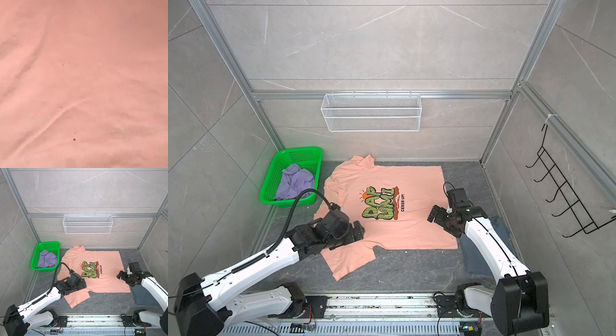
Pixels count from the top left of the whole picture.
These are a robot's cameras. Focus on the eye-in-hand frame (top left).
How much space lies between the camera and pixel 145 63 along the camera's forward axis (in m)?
0.19

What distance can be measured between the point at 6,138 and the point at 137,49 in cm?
17.3

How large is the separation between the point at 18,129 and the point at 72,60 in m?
0.10

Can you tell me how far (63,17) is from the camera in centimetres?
20.0

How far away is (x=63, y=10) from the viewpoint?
0.650ft

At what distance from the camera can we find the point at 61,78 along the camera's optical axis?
0.22 m

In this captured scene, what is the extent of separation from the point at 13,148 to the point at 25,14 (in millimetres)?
140

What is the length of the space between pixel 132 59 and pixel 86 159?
10.3 centimetres

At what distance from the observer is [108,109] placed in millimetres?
209

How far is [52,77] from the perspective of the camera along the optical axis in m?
0.22

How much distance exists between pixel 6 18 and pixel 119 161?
0.551ft

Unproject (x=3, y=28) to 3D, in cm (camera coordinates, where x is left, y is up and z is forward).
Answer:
(8.3, 5.4, 22.7)

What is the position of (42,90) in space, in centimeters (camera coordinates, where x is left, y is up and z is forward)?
(4.2, -0.4, 23.0)

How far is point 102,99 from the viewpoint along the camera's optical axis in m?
0.21

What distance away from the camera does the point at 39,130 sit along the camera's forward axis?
24.4 cm

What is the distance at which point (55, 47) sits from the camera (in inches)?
8.32

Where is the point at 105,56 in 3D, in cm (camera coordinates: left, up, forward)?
(-1.8, 2.3, 19.6)

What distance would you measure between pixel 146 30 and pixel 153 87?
0.147ft
